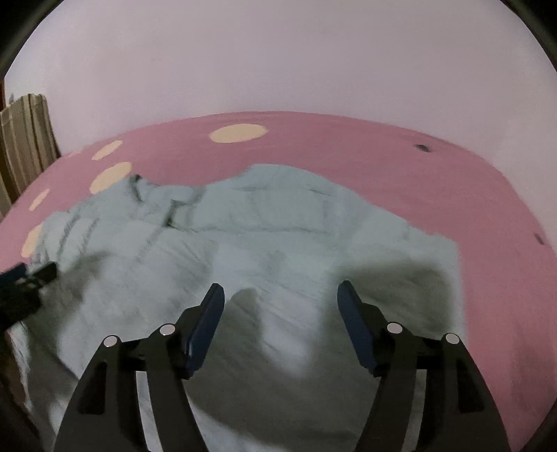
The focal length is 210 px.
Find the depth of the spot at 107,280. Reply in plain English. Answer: From the viewpoint of this photo, the spot at 107,280 is 0.152 m away.
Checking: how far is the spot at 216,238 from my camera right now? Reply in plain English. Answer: The spot at 216,238 is at a depth of 0.186 m.
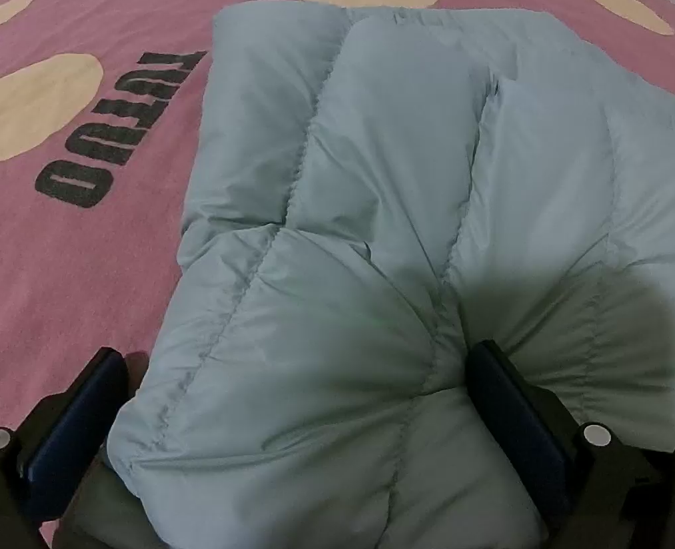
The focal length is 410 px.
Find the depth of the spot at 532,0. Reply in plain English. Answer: From the viewpoint of this photo, the spot at 532,0 is 0.234 m away.
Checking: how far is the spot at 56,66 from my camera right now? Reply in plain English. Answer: The spot at 56,66 is at a depth of 0.183 m.
